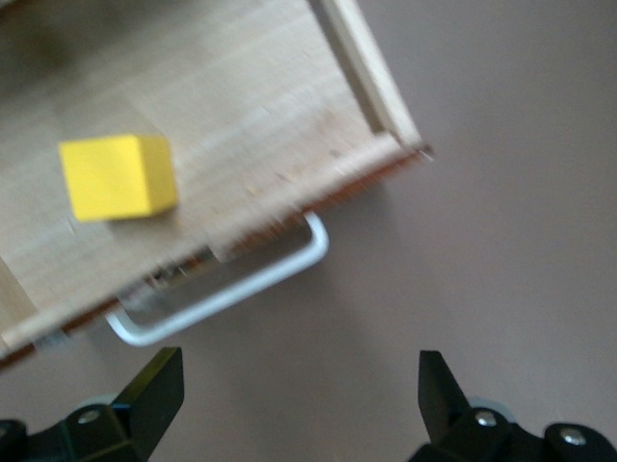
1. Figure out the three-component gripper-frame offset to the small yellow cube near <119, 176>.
The fingertips need to go 12.3cm left, 7.3cm up and 10.0cm forward.
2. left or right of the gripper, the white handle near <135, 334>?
Pretty sure it's left.
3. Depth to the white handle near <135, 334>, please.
I'd estimate 28.9cm.
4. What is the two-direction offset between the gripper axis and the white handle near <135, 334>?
In the gripper's own frame, pointing the fingers straight at the white handle near <135, 334> calls for a shift of 12.9cm left and 4.2cm down.
